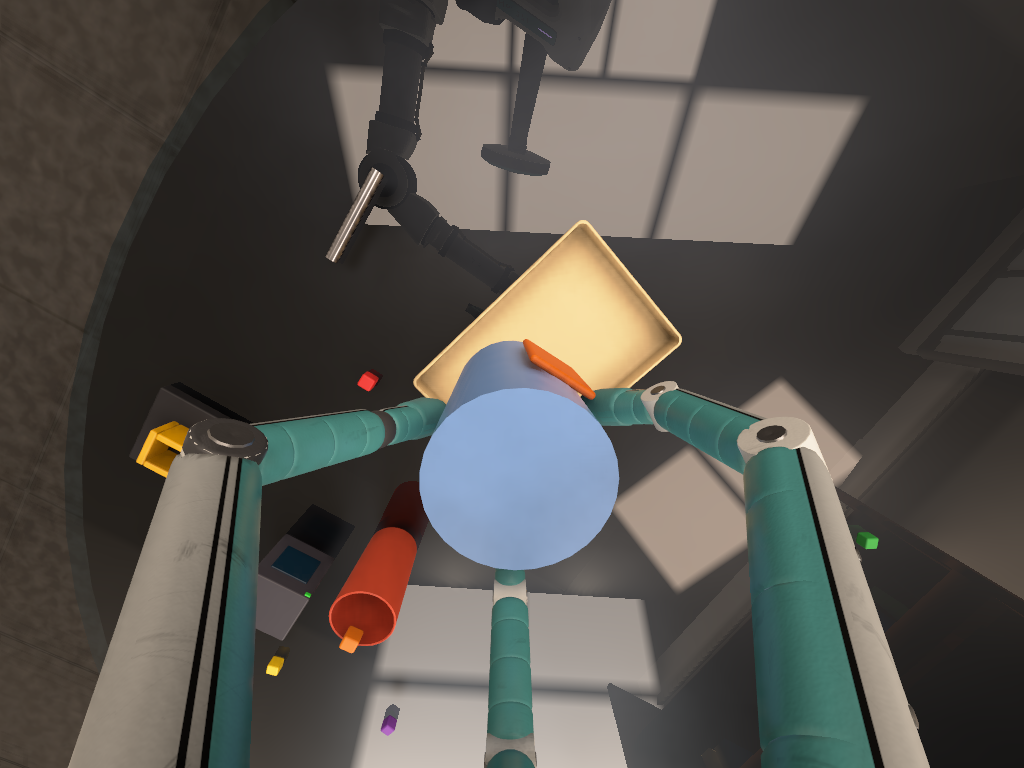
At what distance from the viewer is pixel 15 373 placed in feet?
3.738

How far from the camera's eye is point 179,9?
3.059ft

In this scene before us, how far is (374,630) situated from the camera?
14.47 inches

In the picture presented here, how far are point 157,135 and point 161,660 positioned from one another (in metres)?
1.459

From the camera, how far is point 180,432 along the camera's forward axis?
38.1 centimetres

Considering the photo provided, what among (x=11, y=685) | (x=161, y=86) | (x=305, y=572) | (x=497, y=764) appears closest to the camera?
(x=497, y=764)

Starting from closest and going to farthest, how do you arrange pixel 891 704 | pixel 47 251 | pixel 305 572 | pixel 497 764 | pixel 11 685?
1. pixel 891 704
2. pixel 497 764
3. pixel 305 572
4. pixel 47 251
5. pixel 11 685

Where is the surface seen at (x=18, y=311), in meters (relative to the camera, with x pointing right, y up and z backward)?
(-1.405, 0.206, -1.097)

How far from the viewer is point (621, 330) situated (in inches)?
15.17

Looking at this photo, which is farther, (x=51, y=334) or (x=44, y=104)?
(x=51, y=334)

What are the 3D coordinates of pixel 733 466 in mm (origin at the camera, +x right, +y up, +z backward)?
(53, -20, -93)

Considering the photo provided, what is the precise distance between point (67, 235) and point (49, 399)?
1.636 feet

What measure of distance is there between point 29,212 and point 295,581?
141.6 centimetres

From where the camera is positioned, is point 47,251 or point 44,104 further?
point 47,251

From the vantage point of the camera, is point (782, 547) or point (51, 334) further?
point (51, 334)

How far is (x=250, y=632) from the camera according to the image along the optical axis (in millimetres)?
53

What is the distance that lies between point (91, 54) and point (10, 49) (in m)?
0.193

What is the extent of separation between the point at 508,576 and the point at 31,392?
1751mm

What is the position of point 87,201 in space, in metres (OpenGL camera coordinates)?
(-1.136, 0.488, -1.031)

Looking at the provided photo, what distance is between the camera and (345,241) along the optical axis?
35.5 centimetres

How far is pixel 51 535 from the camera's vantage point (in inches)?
50.05

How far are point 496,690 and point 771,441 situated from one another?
0.113 metres

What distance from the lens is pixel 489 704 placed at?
0.402 ft
